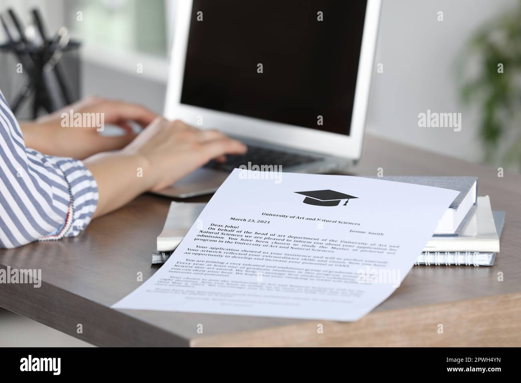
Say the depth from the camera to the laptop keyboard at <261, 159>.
41.4 inches

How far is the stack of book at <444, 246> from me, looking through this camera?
29.2 inches

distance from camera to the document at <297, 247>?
28.8 inches

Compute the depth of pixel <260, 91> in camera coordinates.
43.2 inches

